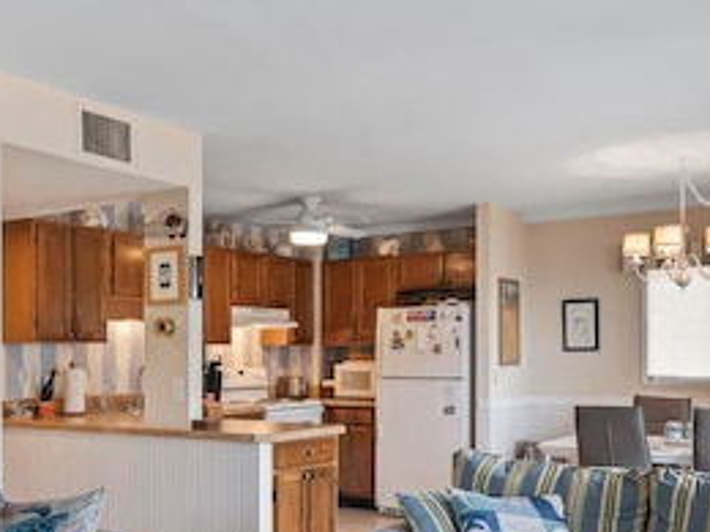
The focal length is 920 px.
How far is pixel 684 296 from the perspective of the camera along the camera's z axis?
7022 millimetres

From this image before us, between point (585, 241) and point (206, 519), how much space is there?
4197 millimetres

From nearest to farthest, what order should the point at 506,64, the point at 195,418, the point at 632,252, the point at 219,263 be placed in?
1. the point at 506,64
2. the point at 195,418
3. the point at 632,252
4. the point at 219,263

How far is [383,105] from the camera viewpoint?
437 cm

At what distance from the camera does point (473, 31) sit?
3440 millimetres

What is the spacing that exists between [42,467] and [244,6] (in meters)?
2.94

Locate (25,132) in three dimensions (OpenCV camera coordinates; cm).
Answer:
(-140, -56, 389)

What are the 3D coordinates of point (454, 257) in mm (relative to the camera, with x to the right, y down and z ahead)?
(798, -51, 7632)

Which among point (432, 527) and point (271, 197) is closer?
point (432, 527)

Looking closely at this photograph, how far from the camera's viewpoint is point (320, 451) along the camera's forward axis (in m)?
4.83

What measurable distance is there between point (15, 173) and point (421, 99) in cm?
196

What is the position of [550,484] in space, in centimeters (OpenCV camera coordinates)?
(69, 78, 329)

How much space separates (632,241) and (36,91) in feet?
11.9

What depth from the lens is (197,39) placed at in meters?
3.44

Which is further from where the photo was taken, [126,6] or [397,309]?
[397,309]

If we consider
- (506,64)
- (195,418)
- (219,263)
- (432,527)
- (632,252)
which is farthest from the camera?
(219,263)

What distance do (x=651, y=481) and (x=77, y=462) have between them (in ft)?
9.81

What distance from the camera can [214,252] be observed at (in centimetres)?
724

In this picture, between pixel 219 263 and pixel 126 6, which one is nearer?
pixel 126 6

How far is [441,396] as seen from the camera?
277 inches

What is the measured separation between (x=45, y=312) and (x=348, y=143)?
2171 millimetres

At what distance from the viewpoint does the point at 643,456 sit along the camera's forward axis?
472 centimetres

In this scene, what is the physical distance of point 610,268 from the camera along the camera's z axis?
7.32 metres
